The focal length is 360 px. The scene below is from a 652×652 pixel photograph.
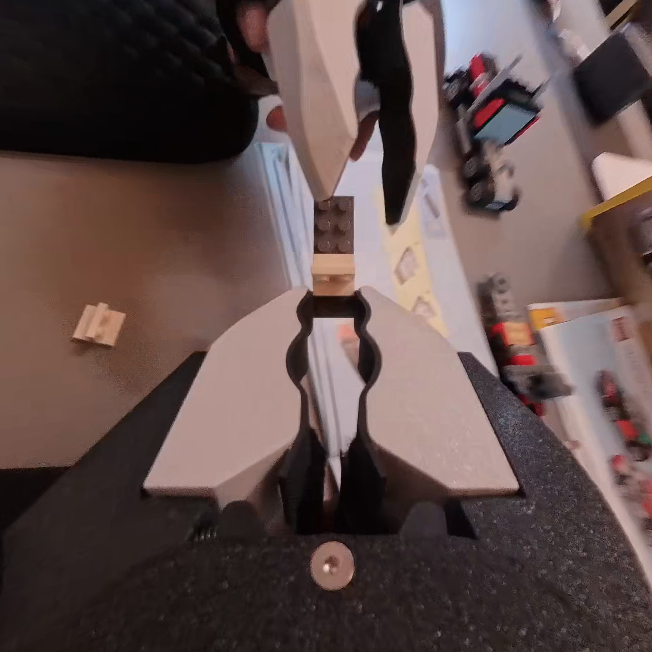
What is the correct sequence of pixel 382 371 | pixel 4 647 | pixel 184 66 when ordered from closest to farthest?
pixel 4 647, pixel 382 371, pixel 184 66

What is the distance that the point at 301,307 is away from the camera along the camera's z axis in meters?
0.115

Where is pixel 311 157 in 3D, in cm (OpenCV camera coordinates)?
(-0.4, -5.2, 11.2)

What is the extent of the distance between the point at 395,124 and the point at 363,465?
162 mm

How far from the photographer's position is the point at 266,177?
0.745ft

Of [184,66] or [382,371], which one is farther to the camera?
[184,66]

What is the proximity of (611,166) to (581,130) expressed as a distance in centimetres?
5.4

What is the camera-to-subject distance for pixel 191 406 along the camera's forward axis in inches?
3.18

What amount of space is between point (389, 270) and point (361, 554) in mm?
206

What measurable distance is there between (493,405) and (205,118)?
209mm

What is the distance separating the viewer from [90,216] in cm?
18.4

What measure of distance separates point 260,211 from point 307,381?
10.5 centimetres

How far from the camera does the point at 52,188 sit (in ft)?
0.592

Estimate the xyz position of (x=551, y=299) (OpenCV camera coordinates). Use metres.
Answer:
(0.191, -0.022, 0.298)

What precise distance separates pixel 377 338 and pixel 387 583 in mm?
60

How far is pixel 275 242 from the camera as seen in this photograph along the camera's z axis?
0.217 meters

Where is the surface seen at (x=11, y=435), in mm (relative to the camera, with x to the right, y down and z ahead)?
(-124, 43, 151)

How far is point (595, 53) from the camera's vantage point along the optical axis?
15.88 inches

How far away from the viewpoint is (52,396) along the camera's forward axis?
0.159 meters

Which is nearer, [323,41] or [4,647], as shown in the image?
[4,647]

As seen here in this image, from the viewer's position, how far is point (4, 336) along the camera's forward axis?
0.519 feet

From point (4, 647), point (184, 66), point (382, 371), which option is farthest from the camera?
point (184, 66)

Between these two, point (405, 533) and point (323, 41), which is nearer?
point (405, 533)
